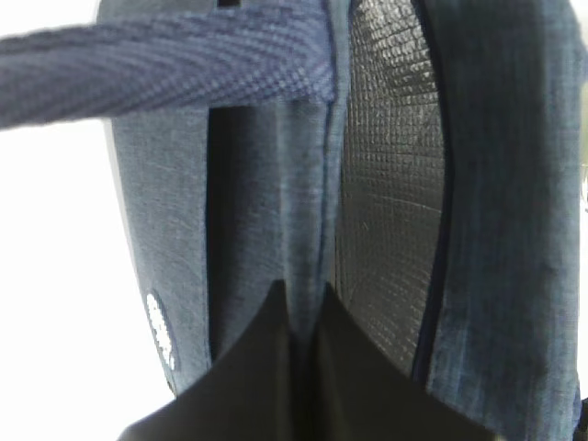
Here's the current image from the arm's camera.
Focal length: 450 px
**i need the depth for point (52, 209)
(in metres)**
Close to 0.249 metres.

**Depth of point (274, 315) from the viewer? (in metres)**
Close to 0.096 metres.

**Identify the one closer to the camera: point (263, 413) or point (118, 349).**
It looks like point (263, 413) is nearer.

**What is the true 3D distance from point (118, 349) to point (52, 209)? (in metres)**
About 0.092 metres, straight-line.

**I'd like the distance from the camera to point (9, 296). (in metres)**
I'd estimate 0.247 metres.

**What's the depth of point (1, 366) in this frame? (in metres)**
Point (1, 366) sits about 0.250 metres away.

